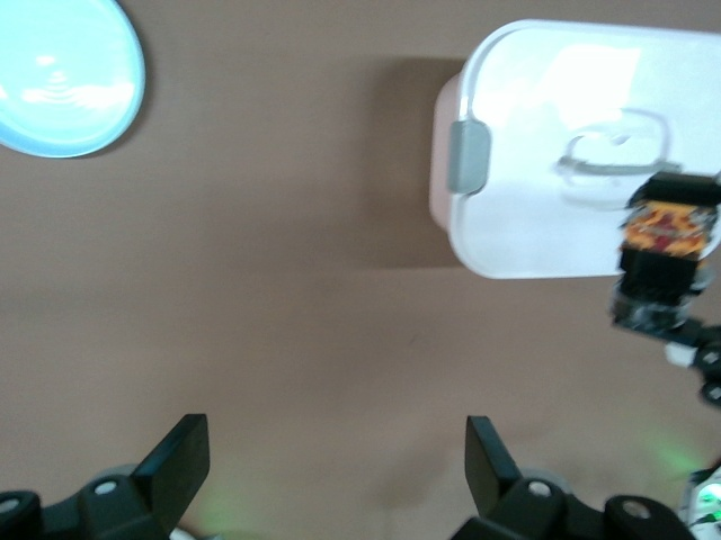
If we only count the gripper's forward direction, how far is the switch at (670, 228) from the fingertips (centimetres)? approximately 15.2 cm
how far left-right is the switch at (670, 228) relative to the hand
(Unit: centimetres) right: 22.9 cm
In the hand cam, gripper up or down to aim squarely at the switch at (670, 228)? up
